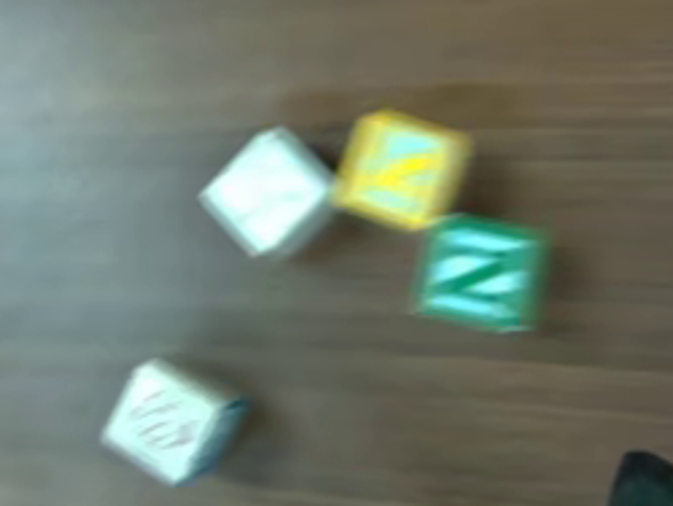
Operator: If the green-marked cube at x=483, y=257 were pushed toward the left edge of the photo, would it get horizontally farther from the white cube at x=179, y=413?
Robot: No.
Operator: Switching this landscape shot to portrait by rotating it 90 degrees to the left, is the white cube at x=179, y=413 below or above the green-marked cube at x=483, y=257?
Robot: Below.
